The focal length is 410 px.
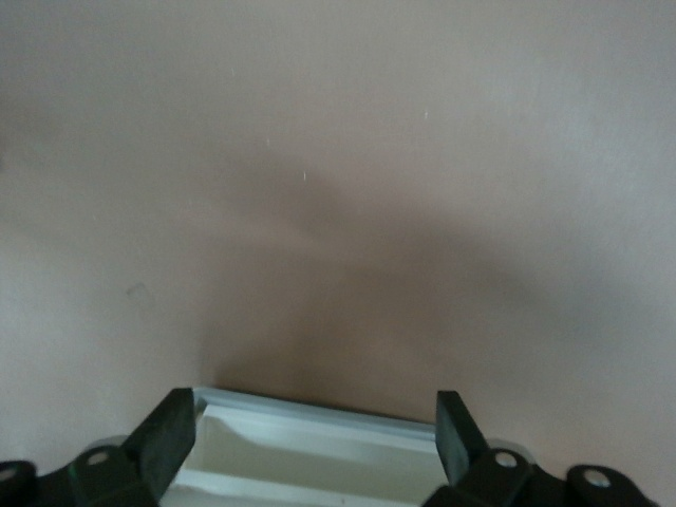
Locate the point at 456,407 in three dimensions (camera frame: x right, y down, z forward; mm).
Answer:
(39, 50, 136)

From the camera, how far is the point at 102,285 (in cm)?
35.4

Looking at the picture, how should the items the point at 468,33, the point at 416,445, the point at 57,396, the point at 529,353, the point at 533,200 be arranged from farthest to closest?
the point at 57,396 → the point at 416,445 → the point at 529,353 → the point at 533,200 → the point at 468,33

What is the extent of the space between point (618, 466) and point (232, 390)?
38.6cm

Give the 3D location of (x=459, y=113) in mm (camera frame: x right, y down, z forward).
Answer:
(81, -98, 277)

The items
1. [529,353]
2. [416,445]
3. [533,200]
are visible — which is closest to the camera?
[533,200]

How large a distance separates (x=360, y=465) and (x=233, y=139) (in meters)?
0.31

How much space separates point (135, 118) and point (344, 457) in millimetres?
339

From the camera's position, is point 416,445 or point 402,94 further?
point 416,445

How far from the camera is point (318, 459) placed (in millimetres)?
385

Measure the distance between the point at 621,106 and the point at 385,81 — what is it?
0.516 feet

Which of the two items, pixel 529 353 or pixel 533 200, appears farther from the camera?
pixel 529 353

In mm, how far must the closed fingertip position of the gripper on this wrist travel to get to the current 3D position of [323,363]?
211

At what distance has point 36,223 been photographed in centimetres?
33.4

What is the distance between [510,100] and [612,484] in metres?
0.24

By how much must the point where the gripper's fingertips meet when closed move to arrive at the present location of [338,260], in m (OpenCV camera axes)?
(0.008, -0.060, 0.164)

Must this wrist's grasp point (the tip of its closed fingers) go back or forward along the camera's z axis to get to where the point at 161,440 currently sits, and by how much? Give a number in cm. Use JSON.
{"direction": "back", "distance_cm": 4.2}

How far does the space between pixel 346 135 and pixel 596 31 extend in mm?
168

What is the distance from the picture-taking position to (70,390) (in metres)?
0.41

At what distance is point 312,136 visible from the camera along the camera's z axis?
29.0cm

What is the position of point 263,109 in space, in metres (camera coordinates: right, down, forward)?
(-0.054, -0.104, 0.285)

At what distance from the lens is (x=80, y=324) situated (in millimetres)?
373

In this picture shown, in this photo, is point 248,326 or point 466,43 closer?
point 466,43

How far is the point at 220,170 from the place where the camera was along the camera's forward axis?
305 mm

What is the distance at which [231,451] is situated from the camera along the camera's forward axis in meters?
0.38

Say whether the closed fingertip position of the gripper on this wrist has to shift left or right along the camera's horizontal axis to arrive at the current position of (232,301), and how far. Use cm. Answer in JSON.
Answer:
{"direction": "left", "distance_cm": 8.3}

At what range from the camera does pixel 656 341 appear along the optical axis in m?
0.34
